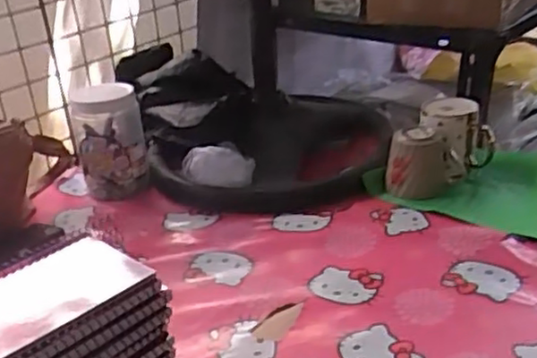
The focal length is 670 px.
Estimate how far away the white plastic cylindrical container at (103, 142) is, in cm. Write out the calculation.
Edges: (100, 84), (120, 200)
Physical size ≈ 18.3 cm
Size in pixels = √((120 - 100)² + (200 - 84)²) = 118 px
Distance from the camera = focal length · physical size / size in pixels = 670 · 18.3 / 118 = 103.9 cm
